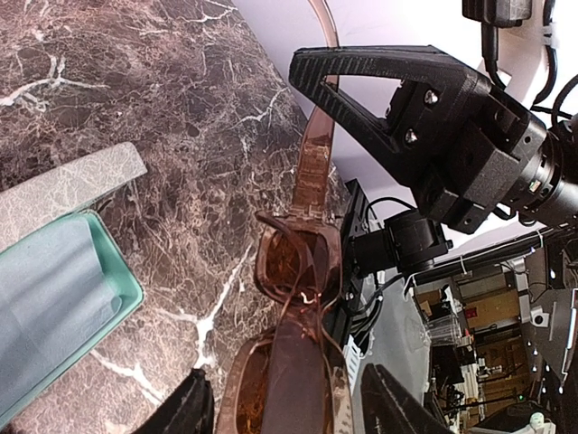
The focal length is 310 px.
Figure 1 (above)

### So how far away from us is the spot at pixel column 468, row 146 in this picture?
about 0.113 meters

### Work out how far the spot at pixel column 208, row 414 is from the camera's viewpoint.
about 0.084 meters

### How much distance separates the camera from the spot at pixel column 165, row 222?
about 0.224 meters

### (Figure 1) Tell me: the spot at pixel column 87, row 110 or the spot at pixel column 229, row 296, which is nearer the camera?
the spot at pixel column 87, row 110

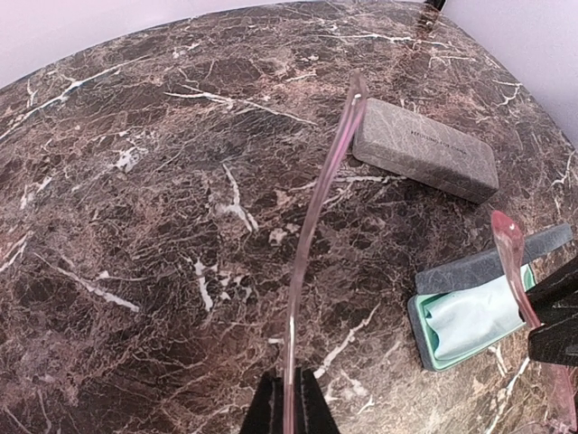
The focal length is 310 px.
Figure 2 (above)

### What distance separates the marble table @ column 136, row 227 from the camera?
about 0.237 meters

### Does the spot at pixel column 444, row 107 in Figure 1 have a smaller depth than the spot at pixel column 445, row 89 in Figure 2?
yes

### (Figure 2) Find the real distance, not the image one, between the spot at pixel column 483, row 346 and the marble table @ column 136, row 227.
about 0.308 meters

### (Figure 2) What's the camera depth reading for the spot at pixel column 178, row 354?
about 0.198 meters

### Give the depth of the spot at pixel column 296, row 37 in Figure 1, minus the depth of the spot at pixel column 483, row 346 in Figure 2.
0.295 meters

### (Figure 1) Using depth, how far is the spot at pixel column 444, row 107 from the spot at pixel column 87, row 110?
about 0.229 meters

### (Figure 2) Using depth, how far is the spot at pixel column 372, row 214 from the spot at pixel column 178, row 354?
about 0.197 meters

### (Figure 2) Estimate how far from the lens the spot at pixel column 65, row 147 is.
about 0.263 meters

